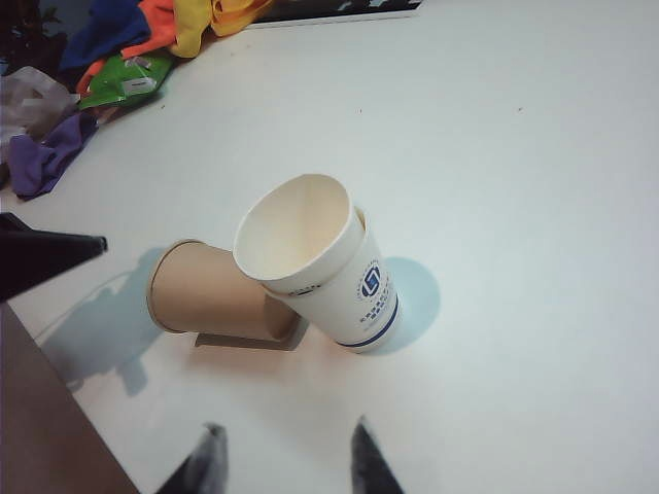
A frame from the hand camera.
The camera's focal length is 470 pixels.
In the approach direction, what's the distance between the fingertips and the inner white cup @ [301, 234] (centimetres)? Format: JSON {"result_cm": 19.0}
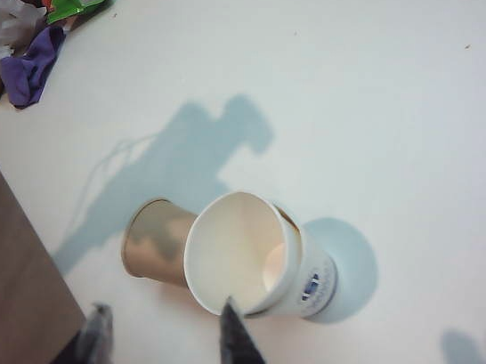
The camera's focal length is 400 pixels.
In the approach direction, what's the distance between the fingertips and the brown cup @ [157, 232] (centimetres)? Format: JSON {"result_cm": 19.6}
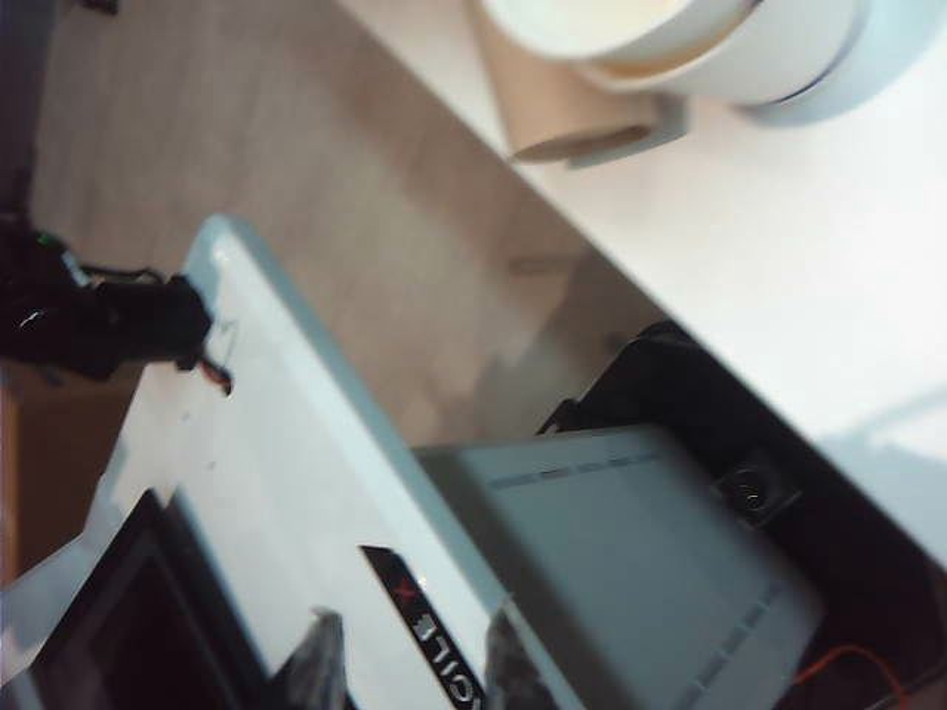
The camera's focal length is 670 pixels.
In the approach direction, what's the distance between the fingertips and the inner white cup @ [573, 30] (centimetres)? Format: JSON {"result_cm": 10.6}
